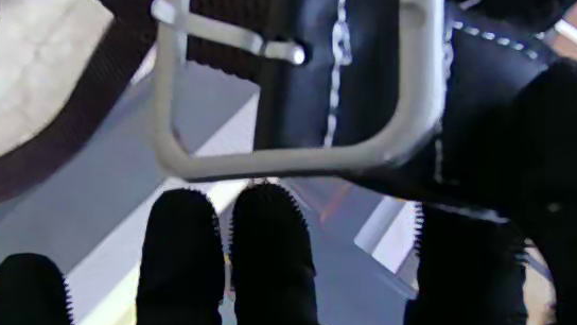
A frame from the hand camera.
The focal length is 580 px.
Looking at the spot at pixel (95, 254) and the spot at pixel (210, 143), the one further back is the spot at pixel (210, 143).
From the spot at pixel (367, 231) to the spot at pixel (521, 6) it is 32.0 centimetres.
In camera coordinates, the spot at pixel (129, 173) has a depth of 47.6 centimetres.
The distance between the camera and the spot at pixel (521, 6) comes out to 22.2 centimetres.
